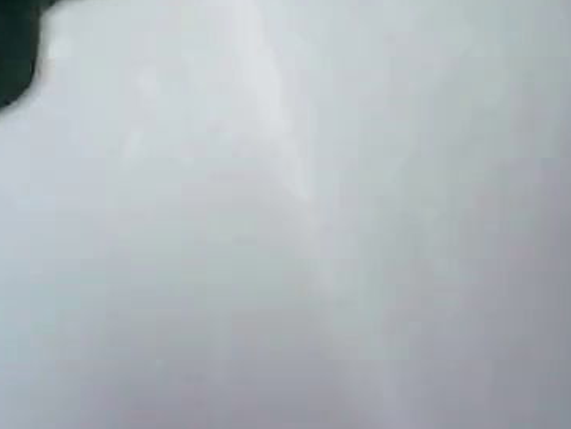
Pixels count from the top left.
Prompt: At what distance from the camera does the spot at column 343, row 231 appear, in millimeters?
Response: 219

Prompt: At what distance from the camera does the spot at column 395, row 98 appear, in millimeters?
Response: 209

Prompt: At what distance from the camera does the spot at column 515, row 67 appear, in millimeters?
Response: 206

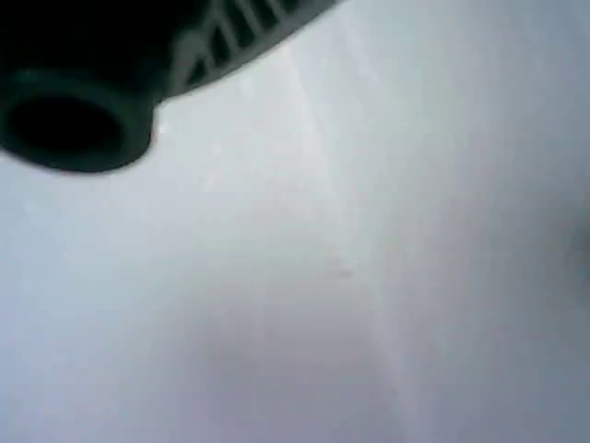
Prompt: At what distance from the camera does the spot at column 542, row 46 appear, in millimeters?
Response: 194

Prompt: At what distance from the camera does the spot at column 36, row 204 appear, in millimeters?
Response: 226

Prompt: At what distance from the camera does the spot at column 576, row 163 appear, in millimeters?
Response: 203

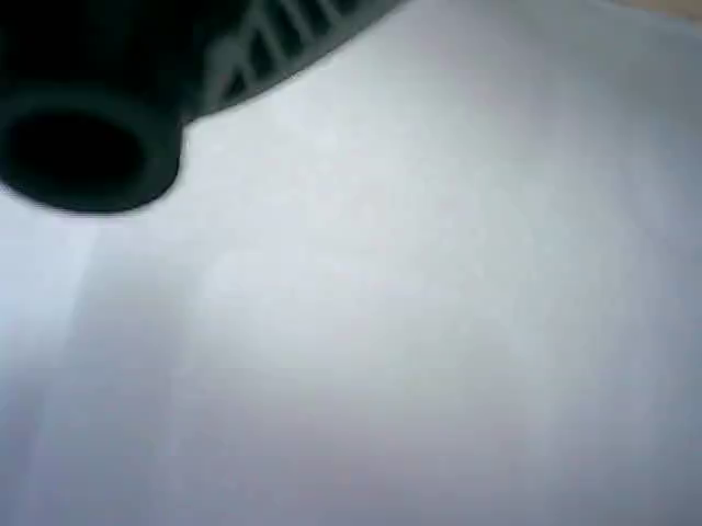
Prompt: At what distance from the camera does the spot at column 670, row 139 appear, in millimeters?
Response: 157

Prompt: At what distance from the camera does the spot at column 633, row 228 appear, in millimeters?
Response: 172

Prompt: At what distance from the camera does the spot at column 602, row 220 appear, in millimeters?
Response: 171

